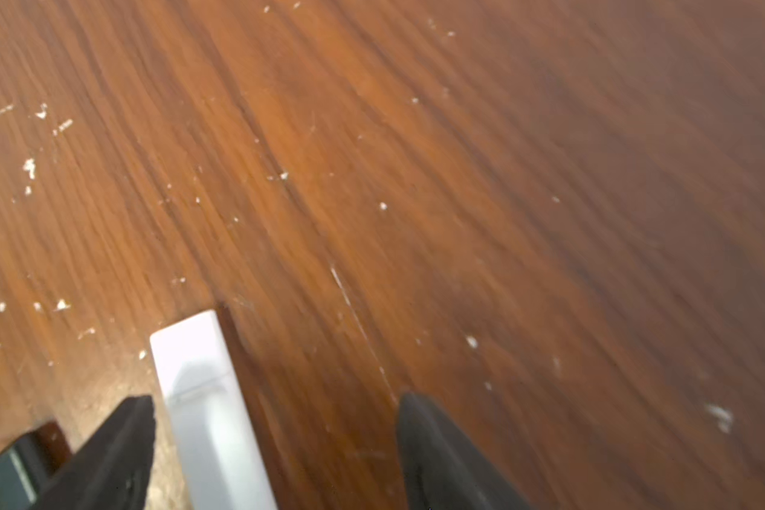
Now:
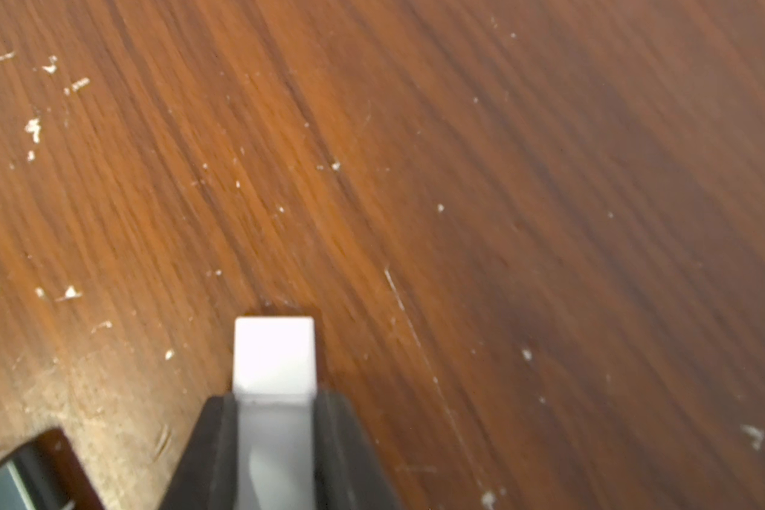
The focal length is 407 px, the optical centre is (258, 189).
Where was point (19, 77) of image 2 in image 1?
[18, 125]
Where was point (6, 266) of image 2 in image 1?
[11, 286]
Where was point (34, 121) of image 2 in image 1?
[30, 160]
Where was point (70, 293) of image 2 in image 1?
[61, 305]
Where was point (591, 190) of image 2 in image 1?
[535, 177]
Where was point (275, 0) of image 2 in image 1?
[227, 31]
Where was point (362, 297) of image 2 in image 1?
[310, 295]
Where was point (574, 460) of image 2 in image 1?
[522, 444]
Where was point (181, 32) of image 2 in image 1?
[147, 70]
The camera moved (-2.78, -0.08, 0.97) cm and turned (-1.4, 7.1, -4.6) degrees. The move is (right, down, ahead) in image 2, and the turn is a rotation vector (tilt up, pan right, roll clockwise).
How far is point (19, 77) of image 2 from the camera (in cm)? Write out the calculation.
Match in image 1: (18, 125)
Lens distortion: small
Corrected for the turn = (18, 125) rotated by (1.4, -7.1, 4.6) degrees = (-50, 86)
Shift in x = -50 - 19 = -69 px
Pixels from centre = -50 - 258 = -308 px
Depth = (focal length · move right - pixels from centre · move ahead) / shift = (407 · (-2.78) - (-308) · 0.97) / (-69) = (-1131.46 - (-298.76)) / (-69) = -832.7 / (-69) = 12.1 cm
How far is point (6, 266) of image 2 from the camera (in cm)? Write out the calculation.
Match in image 1: (11, 286)
Lens distortion: small
Corrected for the turn = (11, 286) rotated by (1.4, -7.1, 4.6) degrees = (-70, 260)
Shift in x = -70 - 6 = -76 px
Pixels from centre = -70 - 258 = -328 px
Depth = (focal length · move right - pixels from centre · move ahead) / shift = (407 · (-2.78) - (-328) · 0.97) / (-76) = (-1131.46 - (-318.16)) / (-76) = -813.3 / (-76) = 10.7 cm
